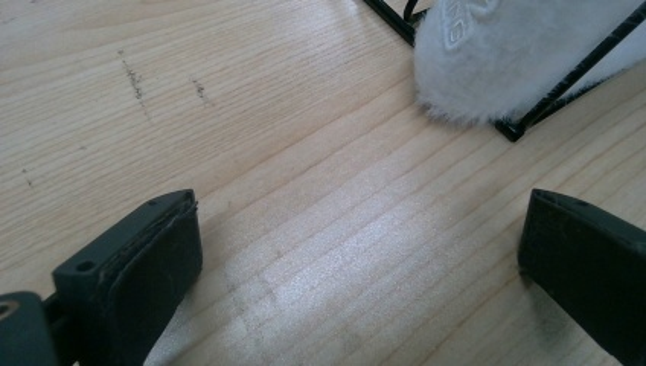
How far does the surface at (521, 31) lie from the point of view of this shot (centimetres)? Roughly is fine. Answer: Depth: 8 cm.
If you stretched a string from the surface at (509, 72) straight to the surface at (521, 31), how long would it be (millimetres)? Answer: They're about 13 mm apart.
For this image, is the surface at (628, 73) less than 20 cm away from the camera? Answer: Yes
